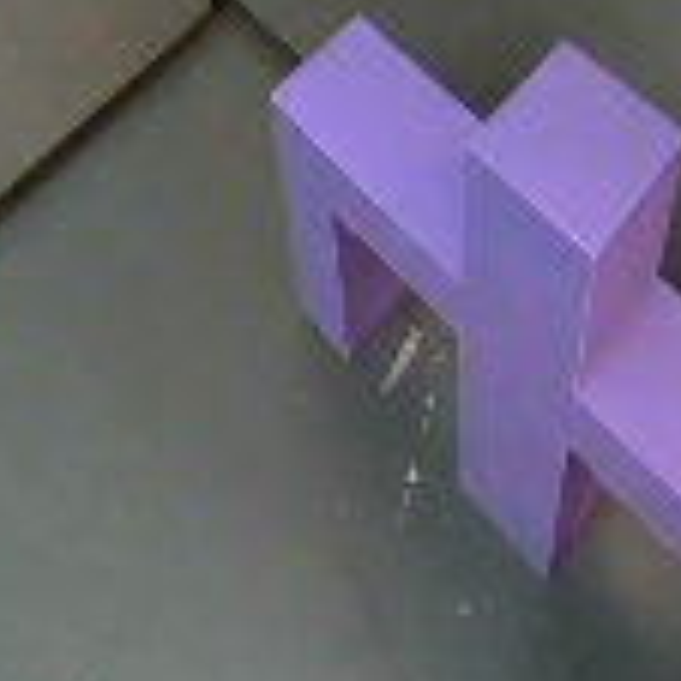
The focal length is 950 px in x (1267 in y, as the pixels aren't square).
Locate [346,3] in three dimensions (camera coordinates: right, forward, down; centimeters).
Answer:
(0.2, 30.4, -8.3)

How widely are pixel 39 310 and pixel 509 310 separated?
0.159 metres

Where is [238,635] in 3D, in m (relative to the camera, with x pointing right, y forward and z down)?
(-0.024, 0.246, 0.054)

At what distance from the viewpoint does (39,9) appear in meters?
0.306

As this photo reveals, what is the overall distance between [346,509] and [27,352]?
3.97 inches

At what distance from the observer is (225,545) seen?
257 mm

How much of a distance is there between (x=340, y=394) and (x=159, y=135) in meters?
0.098

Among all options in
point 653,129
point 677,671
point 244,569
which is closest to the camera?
point 653,129

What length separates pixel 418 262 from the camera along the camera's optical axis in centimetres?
21.1

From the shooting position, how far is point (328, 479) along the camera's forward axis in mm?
261

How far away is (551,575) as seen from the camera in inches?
9.57

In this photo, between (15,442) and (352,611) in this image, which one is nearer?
(352,611)

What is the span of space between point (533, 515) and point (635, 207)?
3.21 inches

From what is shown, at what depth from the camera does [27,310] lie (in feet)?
0.964

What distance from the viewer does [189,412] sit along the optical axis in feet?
0.899

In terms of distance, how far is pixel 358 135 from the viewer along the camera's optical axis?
22.1cm

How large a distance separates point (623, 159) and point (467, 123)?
0.058m

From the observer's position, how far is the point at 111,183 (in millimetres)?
312

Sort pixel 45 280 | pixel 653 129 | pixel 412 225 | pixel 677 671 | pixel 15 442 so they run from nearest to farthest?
pixel 653 129 < pixel 412 225 < pixel 677 671 < pixel 15 442 < pixel 45 280

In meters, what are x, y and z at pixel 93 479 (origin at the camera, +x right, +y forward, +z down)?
(-0.064, 0.268, 0.027)

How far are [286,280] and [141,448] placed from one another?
0.055 m

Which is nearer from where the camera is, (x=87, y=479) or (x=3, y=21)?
(x=87, y=479)
